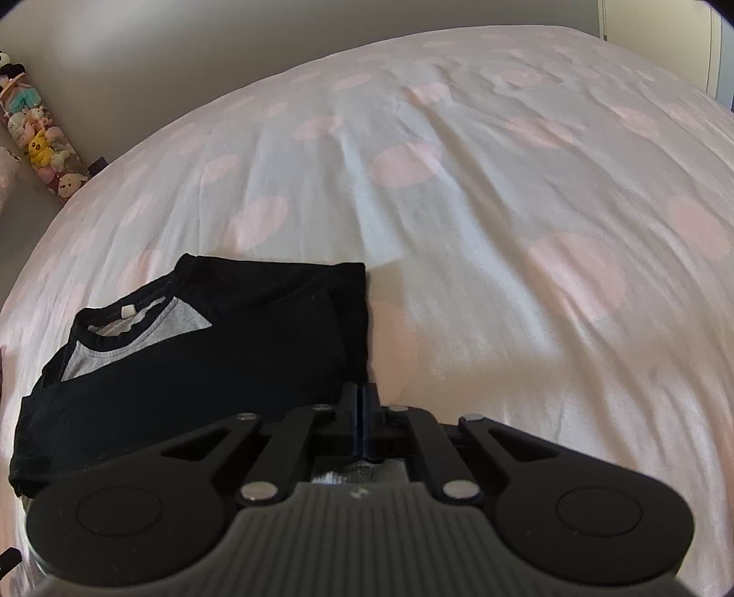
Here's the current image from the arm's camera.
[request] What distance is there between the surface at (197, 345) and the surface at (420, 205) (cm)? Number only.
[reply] 19
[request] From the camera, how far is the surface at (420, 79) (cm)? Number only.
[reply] 42
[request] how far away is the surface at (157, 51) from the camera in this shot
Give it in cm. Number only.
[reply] 104
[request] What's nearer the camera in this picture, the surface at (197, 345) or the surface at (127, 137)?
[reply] surface at (197, 345)
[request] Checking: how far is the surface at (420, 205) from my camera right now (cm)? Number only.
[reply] 25
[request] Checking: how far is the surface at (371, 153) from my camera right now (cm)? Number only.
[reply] 32
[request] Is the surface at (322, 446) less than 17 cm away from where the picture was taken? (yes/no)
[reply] yes
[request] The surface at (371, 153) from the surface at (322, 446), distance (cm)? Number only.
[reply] 30
